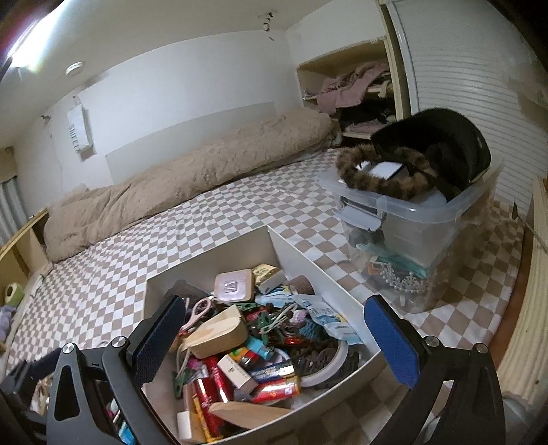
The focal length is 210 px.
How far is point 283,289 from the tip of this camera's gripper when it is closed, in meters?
0.241

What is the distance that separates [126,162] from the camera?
39.54 inches

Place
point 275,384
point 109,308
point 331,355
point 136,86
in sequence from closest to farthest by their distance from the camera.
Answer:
point 275,384 → point 331,355 → point 109,308 → point 136,86

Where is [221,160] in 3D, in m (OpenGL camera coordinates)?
(-0.265, 0.364, -0.954)

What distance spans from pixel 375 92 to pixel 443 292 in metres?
0.950

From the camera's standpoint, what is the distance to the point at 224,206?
81.6cm

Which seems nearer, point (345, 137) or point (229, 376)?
point (229, 376)

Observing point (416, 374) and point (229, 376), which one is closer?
point (416, 374)

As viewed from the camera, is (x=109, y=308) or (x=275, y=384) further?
(x=109, y=308)

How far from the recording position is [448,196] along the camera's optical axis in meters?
0.198

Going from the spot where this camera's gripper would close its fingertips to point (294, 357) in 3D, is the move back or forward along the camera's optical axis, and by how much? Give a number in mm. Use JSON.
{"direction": "forward", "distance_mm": 88}

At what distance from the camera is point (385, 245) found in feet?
0.968

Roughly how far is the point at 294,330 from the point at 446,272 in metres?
0.260

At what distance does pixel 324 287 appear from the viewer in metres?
0.276

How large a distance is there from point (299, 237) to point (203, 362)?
0.376 m

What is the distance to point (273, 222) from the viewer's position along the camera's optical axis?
0.630 metres

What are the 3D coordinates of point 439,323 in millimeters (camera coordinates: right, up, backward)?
(253, -136, -233)

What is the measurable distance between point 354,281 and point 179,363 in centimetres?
34.3

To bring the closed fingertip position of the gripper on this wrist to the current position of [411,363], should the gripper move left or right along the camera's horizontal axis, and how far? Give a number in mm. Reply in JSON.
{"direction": "right", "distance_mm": 50}

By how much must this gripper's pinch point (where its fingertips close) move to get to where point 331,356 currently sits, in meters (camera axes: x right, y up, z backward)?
(0.062, -0.102, -0.079)

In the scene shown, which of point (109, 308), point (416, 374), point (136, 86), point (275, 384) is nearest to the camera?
point (416, 374)

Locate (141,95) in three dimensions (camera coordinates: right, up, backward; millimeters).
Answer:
(-804, 839, -862)

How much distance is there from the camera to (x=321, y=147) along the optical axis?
1100mm

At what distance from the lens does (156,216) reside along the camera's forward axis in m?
0.912

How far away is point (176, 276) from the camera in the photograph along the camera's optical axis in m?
0.359

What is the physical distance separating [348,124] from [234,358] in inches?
52.38

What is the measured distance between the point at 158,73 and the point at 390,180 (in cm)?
138.0
